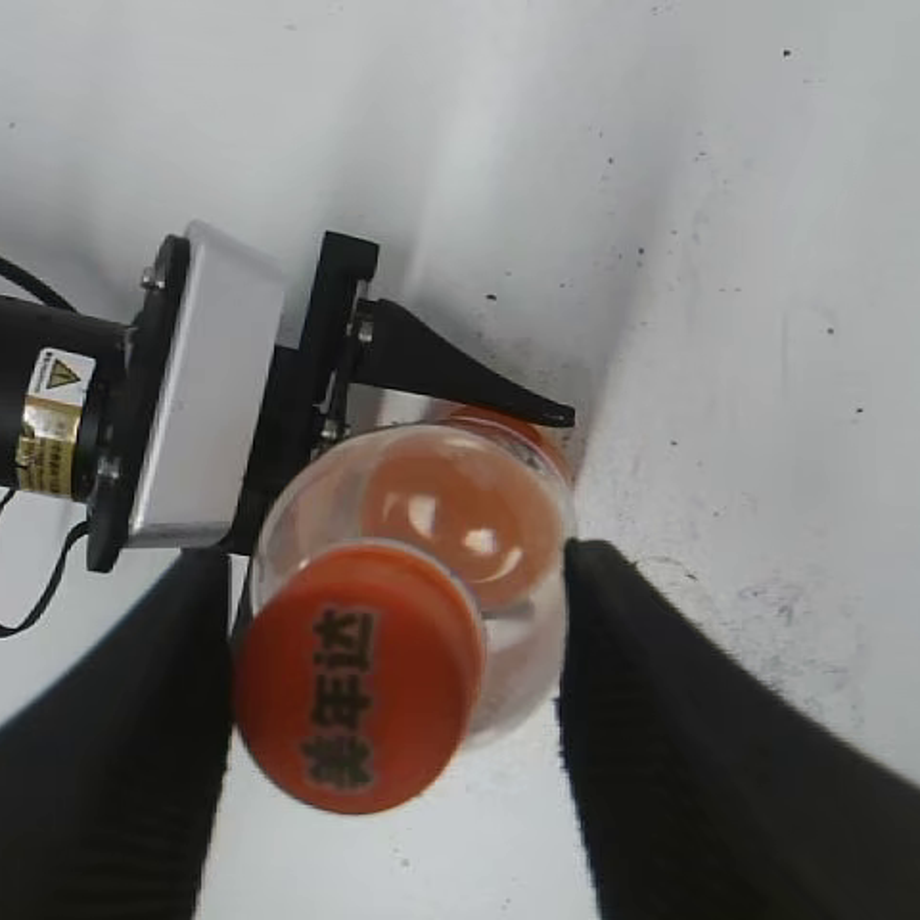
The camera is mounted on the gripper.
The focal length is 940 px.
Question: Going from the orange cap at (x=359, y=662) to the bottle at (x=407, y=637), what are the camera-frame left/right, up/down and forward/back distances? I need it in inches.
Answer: 0.2 inches right; 0.1 inches up; 0.0 inches forward

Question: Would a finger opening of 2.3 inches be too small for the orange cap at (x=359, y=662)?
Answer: no

